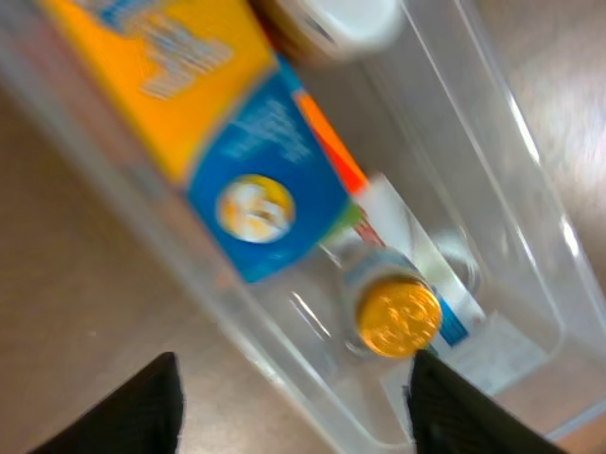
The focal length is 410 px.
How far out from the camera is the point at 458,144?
25.0 centimetres

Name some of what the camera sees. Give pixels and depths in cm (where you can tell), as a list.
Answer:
- gold cap (395, 314): 19.1 cm
- box (197, 87): 14.2 cm
- bottle (328, 15)

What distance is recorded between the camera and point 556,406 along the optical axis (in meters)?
0.325

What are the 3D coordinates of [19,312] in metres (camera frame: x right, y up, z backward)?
(-0.176, -0.053, -0.251)

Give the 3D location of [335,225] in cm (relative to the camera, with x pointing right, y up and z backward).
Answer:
(1.3, 0.1, -16.5)

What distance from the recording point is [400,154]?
0.248 m

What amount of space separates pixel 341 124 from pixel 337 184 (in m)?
0.090

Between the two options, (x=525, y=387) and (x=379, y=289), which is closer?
(x=379, y=289)

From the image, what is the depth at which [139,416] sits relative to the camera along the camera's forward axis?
70mm

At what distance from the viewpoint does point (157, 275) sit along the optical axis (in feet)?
0.831

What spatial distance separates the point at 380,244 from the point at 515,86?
125 mm

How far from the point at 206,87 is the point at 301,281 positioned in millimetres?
153

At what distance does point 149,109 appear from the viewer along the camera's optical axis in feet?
0.469

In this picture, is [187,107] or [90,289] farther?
[90,289]

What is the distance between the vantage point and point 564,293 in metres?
0.293

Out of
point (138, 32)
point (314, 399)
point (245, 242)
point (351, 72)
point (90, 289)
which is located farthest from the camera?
point (314, 399)

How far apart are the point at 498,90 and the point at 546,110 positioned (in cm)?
3.5

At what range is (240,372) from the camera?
0.282m
